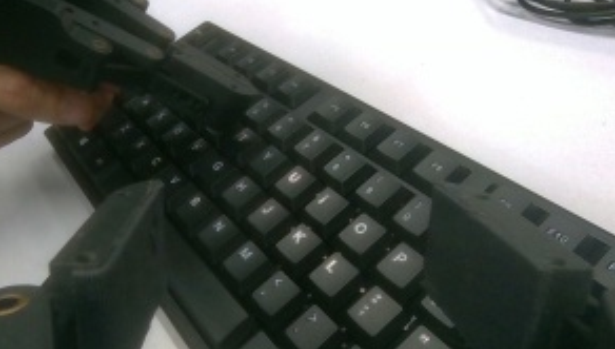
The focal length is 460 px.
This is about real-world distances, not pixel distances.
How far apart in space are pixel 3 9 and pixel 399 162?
157 millimetres

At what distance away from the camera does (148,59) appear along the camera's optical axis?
0.177 meters

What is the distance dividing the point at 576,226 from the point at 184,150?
161mm

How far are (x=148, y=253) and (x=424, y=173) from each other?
0.413ft

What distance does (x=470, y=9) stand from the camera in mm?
290

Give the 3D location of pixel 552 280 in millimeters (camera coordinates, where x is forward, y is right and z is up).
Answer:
(69, 35, -15)

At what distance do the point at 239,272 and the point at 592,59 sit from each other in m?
0.205

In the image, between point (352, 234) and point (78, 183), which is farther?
point (78, 183)

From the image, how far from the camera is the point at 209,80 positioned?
0.633 ft

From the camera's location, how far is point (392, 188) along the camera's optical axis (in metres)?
0.182

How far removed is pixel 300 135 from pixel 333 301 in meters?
0.084

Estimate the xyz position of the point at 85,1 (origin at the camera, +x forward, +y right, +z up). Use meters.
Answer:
(0.184, -0.094, 0.074)

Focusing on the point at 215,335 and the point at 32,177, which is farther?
the point at 32,177

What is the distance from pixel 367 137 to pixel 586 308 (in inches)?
5.33

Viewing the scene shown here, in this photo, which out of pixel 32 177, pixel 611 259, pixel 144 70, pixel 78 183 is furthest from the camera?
pixel 32 177

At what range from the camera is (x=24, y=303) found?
0.200 feet

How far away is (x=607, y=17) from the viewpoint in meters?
0.252

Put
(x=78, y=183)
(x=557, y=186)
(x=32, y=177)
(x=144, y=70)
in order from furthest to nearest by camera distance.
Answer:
(x=32, y=177) > (x=78, y=183) > (x=557, y=186) > (x=144, y=70)

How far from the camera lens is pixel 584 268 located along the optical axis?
0.070 metres

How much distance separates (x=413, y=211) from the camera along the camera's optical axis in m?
0.174

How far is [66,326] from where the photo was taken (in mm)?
63

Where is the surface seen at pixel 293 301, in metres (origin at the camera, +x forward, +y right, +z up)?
(0.159, -0.005, -0.044)

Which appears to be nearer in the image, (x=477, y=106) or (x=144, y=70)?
(x=144, y=70)
